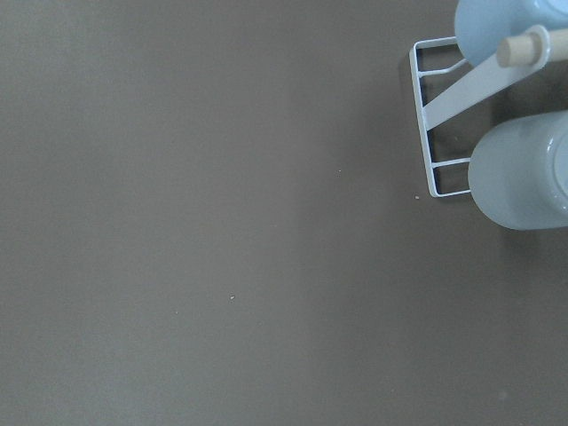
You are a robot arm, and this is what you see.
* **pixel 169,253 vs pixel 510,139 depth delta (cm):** 13.0
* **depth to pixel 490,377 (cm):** 36.0
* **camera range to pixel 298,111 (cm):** 36.2
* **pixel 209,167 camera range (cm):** 36.5
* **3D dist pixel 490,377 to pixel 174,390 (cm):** 27.8
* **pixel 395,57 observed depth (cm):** 35.9
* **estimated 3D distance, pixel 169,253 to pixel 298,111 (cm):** 16.9
